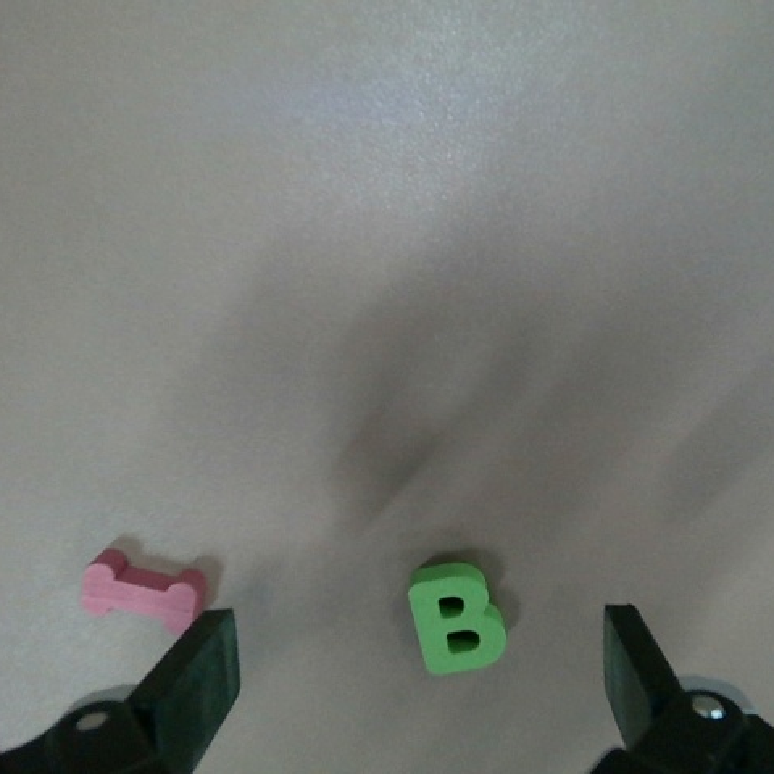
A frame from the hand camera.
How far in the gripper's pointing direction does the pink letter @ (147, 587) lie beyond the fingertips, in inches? 0.5 in
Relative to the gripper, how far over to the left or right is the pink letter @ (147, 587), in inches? 3.1 in left
